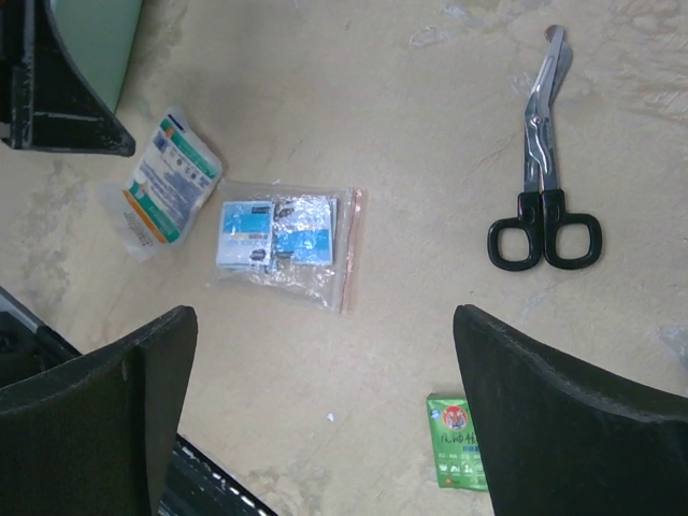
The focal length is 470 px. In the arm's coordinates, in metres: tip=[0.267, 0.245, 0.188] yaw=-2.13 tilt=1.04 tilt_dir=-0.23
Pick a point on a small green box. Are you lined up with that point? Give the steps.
Small green box: pixel (458, 459)
Spot straight below the gripper: (458, 302)
Error right in the picture: about 0.003 m
Error up in the picture: about -0.096 m
Picture right, in the arm's axes = (cos(yaw), sin(yaw)) = (cos(-2.13), sin(-2.13)) = (-0.531, -0.848)
Picture up, in the arm's axes = (-sin(yaw), cos(yaw)) = (0.848, -0.531)
Move = error right * picture right + error up * picture up = 0.003 * (-0.531, -0.848) + (-0.096) * (0.848, -0.531) = (-0.083, 0.048) m
New position = tip + move = (0.267, 0.245) + (-0.083, 0.048) = (0.184, 0.293) m
Distance to move = sqrt((-0.083)^2 + 0.048^2) = 0.096 m
Lined up (within 0.02 m)? 0.096 >= 0.02, so no
